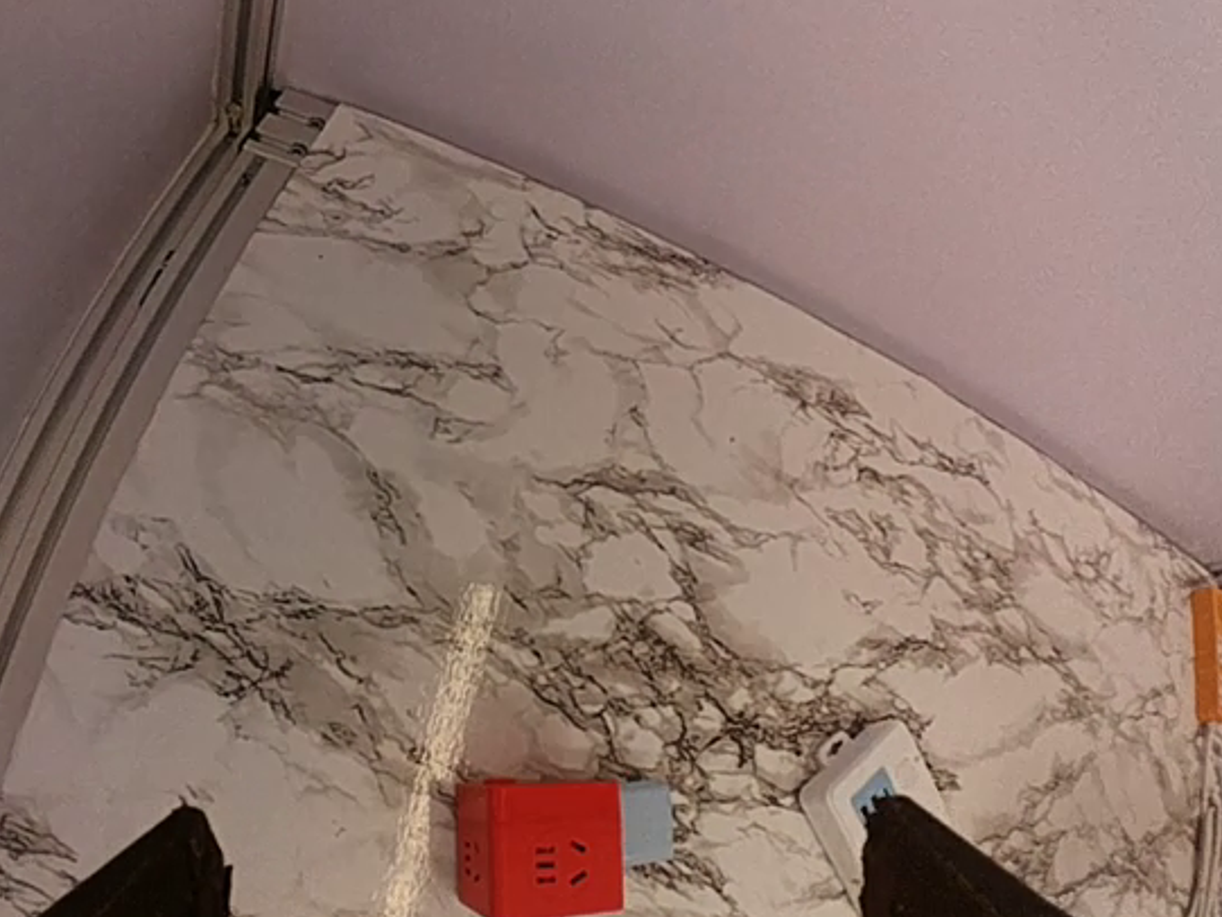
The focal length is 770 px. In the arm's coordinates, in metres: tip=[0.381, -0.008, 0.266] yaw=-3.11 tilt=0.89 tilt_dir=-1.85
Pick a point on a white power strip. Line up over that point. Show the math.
White power strip: pixel (870, 766)
Where the gripper would land: (342, 791)
Gap right in the image: about 0.286 m
Gap up in the image: about 0.002 m
Image right, in the arm's axes = (cos(yaw), sin(yaw)) = (cos(-3.11), sin(-3.11)) = (-1.000, -0.032)
Image up, in the arm's axes = (-sin(yaw), cos(yaw)) = (0.032, -1.000)
Move = gap right * image right + gap up * image up = 0.286 * (-1.000, -0.032) + 0.002 * (0.032, -1.000) = (-0.286, -0.011) m
Target = tip + move = (0.381, -0.008) + (-0.286, -0.011) = (0.095, -0.019) m
Distance to move = sqrt((-0.286)^2 + (-0.011)^2) = 0.286 m
Lined up to begin with (within 0.02 m)? 0.286 >= 0.02, so no
